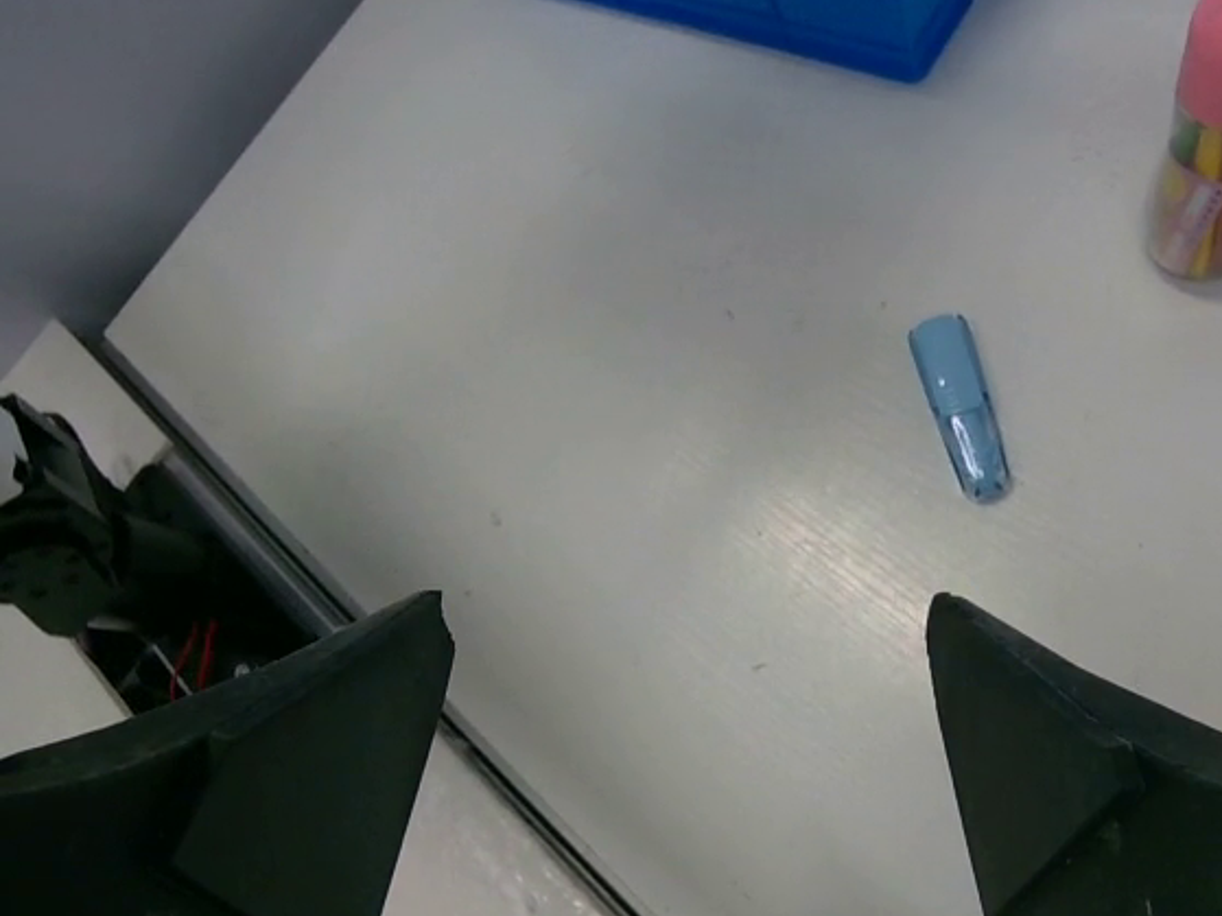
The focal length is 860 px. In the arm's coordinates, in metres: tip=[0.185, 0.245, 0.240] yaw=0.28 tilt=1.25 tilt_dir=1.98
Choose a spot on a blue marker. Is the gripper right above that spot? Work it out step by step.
Blue marker: at (945, 353)
Where the gripper would land: (909, 736)
Error right in the image: about 0.030 m
Error up in the image: about 0.159 m
Image right, in the arm's axes = (cos(yaw), sin(yaw)) = (cos(0.28), sin(0.28)) = (0.961, 0.276)
Image up, in the arm's axes = (-sin(yaw), cos(yaw)) = (-0.276, 0.961)
Move = error right * image right + error up * image up = 0.030 * (0.961, 0.276) + 0.159 * (-0.276, 0.961) = (-0.015, 0.161) m
Target = tip + move = (0.185, 0.245) + (-0.015, 0.161) = (0.170, 0.406) m
Distance to move = sqrt((-0.015)^2 + 0.161^2) = 0.162 m
Lined up (within 0.02 m)? 0.162 >= 0.02, so no
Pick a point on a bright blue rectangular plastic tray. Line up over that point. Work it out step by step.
Bright blue rectangular plastic tray: at (886, 31)
Where the gripper would land: (909, 736)
Error right in the image: about 0.020 m (as if seen from straight overhead; perspective puts the point's pixel left of the landing spot)
Error up in the image: about 0.327 m
Image right, in the arm's axes = (cos(yaw), sin(yaw)) = (cos(0.28), sin(0.28)) = (0.961, 0.276)
Image up, in the arm's axes = (-sin(yaw), cos(yaw)) = (-0.276, 0.961)
Move = error right * image right + error up * image up = 0.020 * (0.961, 0.276) + 0.327 * (-0.276, 0.961) = (-0.071, 0.320) m
Target = tip + move = (0.185, 0.245) + (-0.071, 0.320) = (0.114, 0.565) m
Distance to move = sqrt((-0.071)^2 + 0.320^2) = 0.328 m
Lined up already (within 0.02 m)? 0.328 >= 0.02, so no
